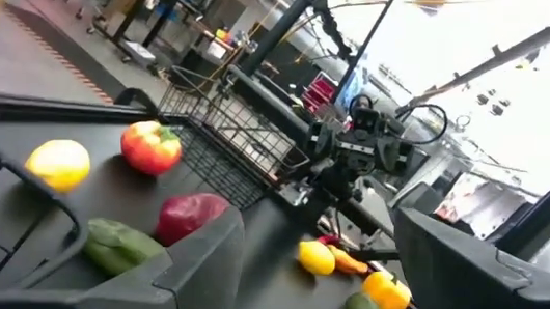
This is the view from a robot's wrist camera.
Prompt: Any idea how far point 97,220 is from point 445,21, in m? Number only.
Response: 3.48

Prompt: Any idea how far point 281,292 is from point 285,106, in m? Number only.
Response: 0.86

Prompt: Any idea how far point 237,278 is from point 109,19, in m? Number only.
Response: 5.11

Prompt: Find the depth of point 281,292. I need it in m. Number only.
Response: 0.45

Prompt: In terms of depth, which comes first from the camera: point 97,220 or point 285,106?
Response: point 97,220

